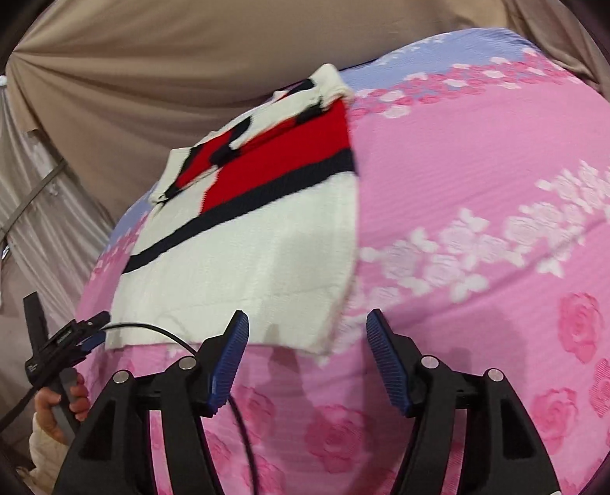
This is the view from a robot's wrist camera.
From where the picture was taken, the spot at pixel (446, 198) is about 13.8 cm away.
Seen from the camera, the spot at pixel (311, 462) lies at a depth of 8.5 cm.
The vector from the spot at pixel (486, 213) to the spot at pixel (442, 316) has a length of 7.2 cm.
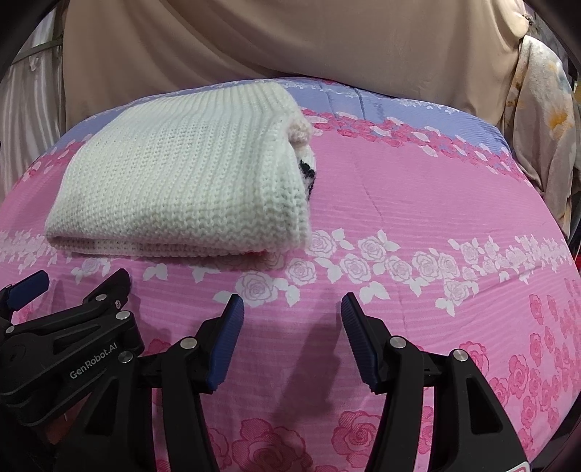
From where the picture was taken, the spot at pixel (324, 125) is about 28.5 cm away.
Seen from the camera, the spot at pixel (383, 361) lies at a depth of 7.2 cm.
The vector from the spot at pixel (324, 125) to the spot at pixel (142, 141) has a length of 23.6 cm.
